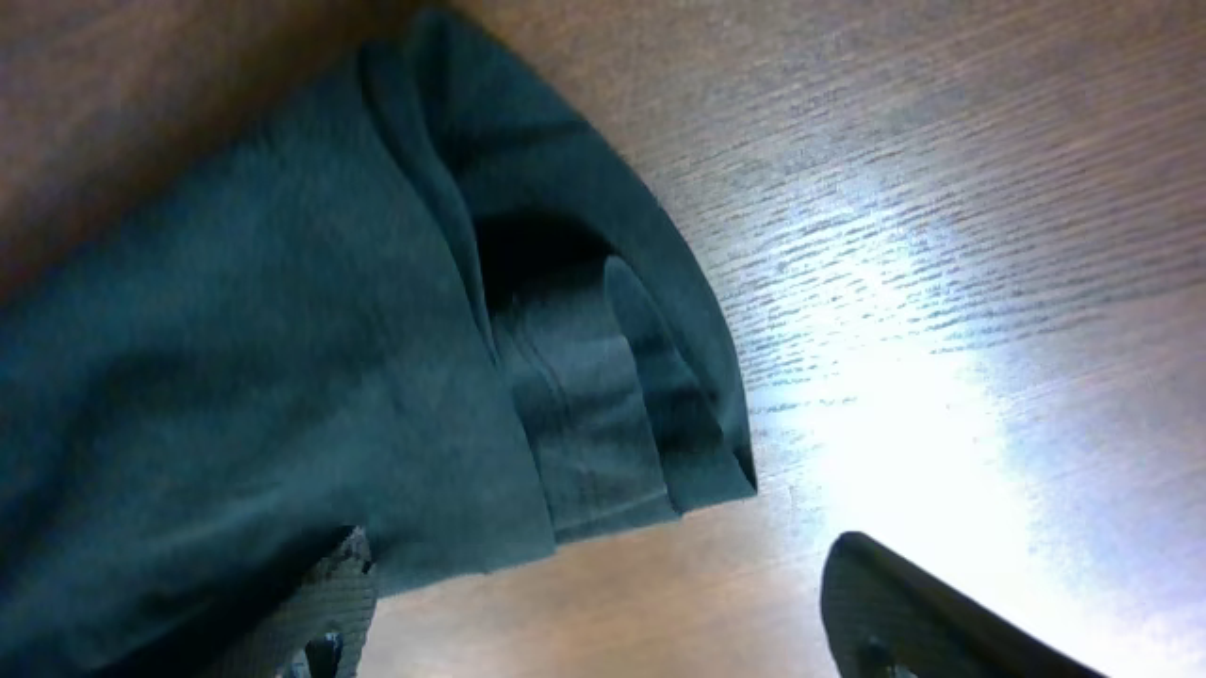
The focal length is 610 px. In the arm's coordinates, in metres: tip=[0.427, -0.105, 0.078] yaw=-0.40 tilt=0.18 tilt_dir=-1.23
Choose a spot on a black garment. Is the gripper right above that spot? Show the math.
Black garment: pixel (387, 339)
Where the gripper would land: (563, 325)
Error right in the picture ≈ -0.043 m
Error up in the picture ≈ 0.000 m
Picture right, in the arm's axes = (cos(yaw), sin(yaw)) = (cos(-0.40), sin(-0.40)) = (0.921, -0.389)
Picture up, in the arm's axes = (-sin(yaw), cos(yaw)) = (0.389, 0.921)
Move = error right * picture right + error up * picture up = -0.043 * (0.921, -0.389) + 0.000 * (0.389, 0.921) = (-0.040, 0.017) m
Goal = tip + move = (0.427, -0.105) + (-0.040, 0.017) = (0.387, -0.088) m
Distance to move = sqrt((-0.040)^2 + 0.017^2) = 0.043 m
Lined up (within 0.02 m)? 0.043 >= 0.02, so no
